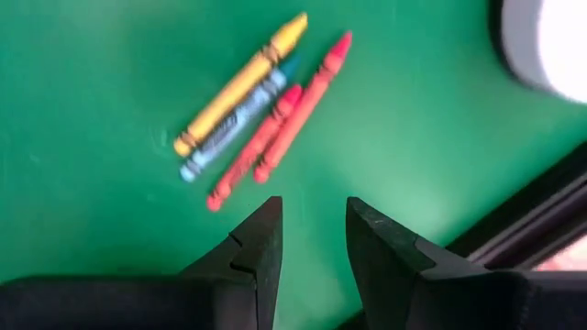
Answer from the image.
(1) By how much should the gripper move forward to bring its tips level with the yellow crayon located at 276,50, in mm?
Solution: 60 mm
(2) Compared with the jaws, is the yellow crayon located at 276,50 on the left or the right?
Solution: left
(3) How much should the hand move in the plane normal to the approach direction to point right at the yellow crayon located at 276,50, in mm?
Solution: 17 mm left and 56 mm up
